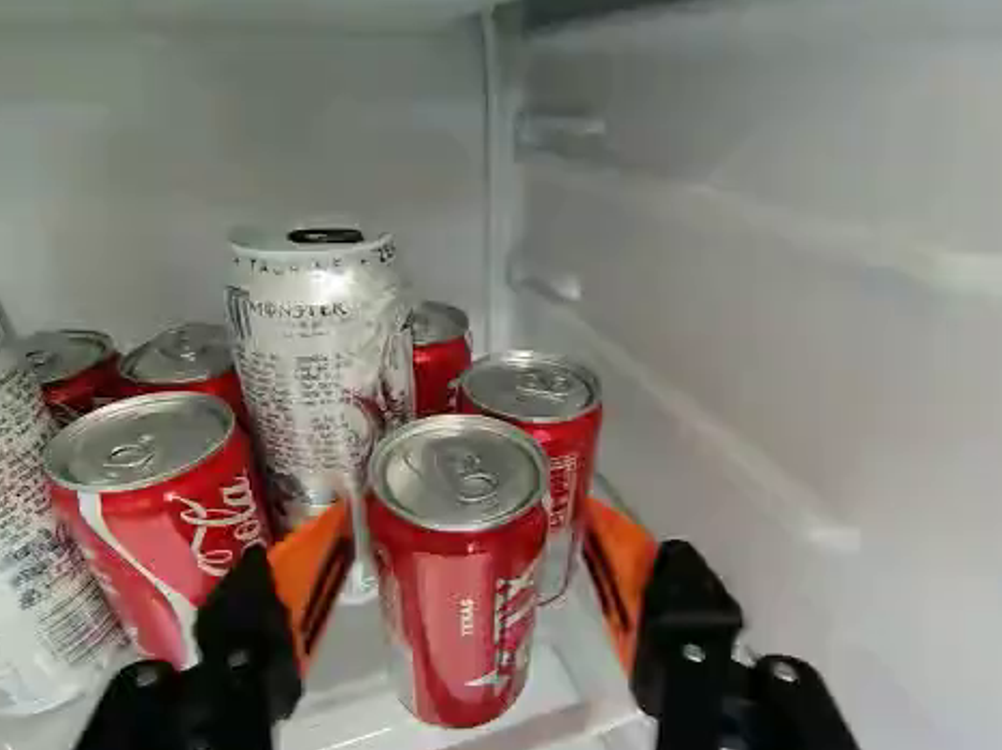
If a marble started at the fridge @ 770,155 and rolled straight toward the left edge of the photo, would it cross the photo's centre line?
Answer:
Yes.
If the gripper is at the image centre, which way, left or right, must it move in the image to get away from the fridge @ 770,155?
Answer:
Left.
